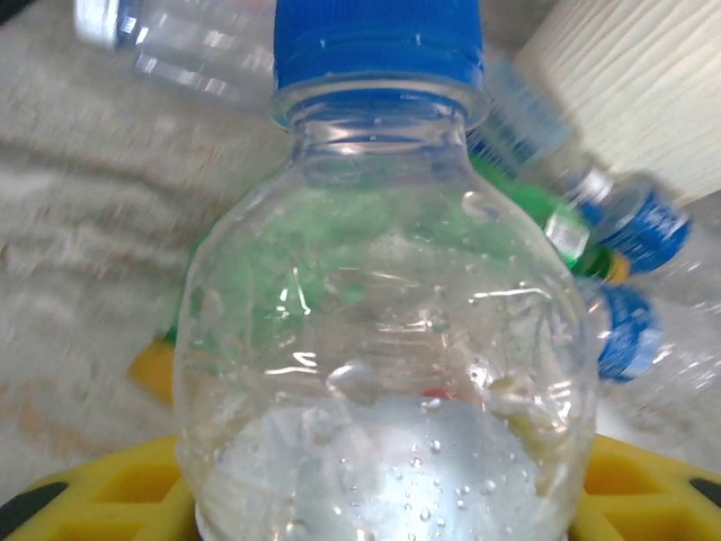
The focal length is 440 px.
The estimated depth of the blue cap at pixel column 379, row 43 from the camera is 2.9 inches.
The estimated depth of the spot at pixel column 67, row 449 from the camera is 6.5 inches.
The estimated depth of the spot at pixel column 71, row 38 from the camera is 9.4 inches.
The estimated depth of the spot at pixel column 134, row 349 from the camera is 7.5 inches.
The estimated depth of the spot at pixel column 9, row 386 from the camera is 6.6 inches.
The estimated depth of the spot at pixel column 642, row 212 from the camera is 12.9 inches.
